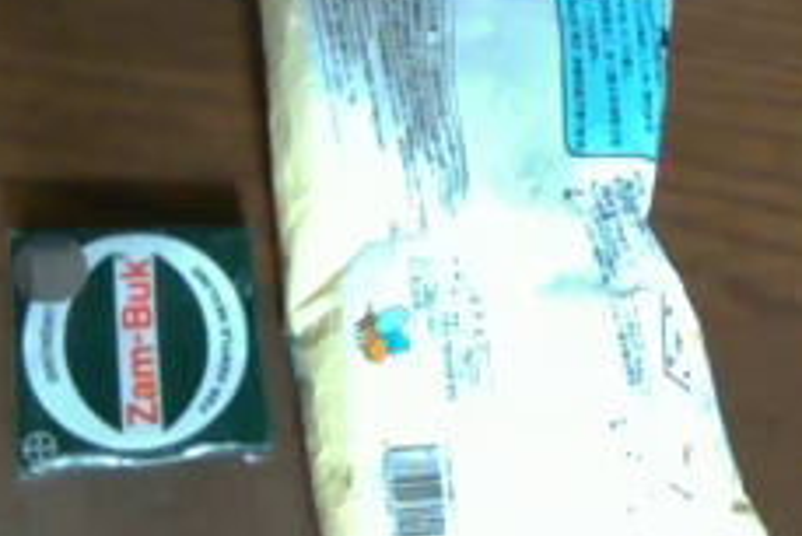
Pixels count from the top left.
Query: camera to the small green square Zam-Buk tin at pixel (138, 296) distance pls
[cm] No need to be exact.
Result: 30 cm
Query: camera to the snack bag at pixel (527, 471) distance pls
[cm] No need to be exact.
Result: 31 cm
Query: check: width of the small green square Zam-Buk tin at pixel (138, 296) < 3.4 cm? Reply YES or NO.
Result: NO
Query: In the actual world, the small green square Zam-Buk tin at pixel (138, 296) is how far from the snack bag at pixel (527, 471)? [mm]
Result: 112 mm
